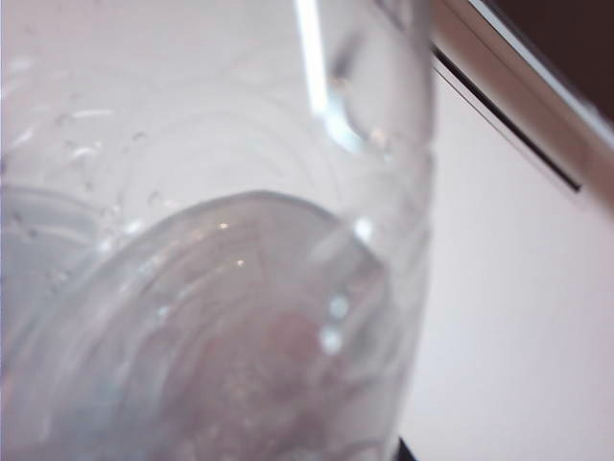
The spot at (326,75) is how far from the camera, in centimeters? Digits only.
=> 33.0
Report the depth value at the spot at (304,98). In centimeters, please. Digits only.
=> 31.2
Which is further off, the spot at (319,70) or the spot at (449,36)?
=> spot at (449,36)
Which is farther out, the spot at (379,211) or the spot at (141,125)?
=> spot at (379,211)
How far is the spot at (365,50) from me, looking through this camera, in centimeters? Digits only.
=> 36.3
